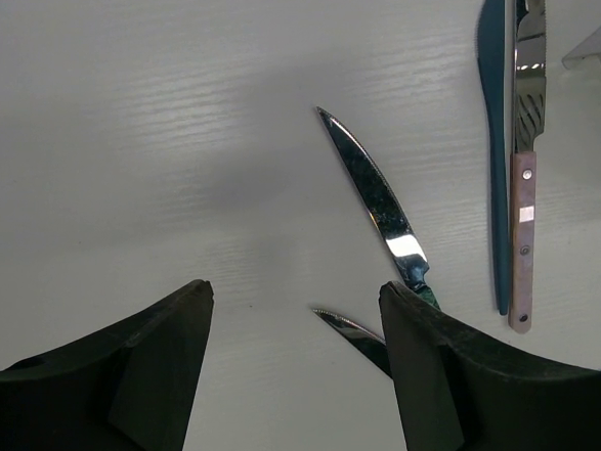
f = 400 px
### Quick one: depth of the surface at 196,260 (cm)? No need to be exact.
Somewhere near 22 cm.

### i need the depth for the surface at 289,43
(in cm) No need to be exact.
20 cm from the camera.

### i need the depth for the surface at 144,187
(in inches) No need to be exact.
Approximately 8 in.

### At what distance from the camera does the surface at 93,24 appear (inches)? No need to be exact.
Estimated at 7 in.

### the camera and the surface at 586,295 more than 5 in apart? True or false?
True.

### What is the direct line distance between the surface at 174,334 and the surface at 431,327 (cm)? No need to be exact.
Estimated: 7 cm.

